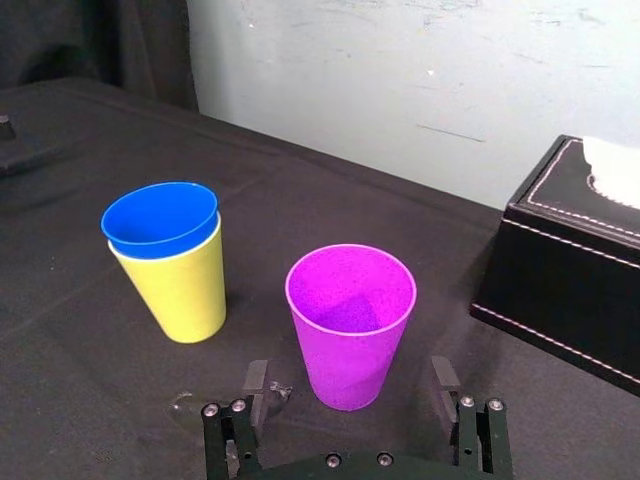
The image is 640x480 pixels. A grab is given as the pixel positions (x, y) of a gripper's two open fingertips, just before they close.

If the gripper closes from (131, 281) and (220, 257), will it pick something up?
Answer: No

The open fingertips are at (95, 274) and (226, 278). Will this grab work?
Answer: Yes

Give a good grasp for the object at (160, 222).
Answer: [[98, 271], [240, 231]]

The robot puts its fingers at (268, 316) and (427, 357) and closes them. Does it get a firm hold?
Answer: Yes

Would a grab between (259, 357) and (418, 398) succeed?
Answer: No

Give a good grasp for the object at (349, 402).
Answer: [[270, 316], [429, 327]]

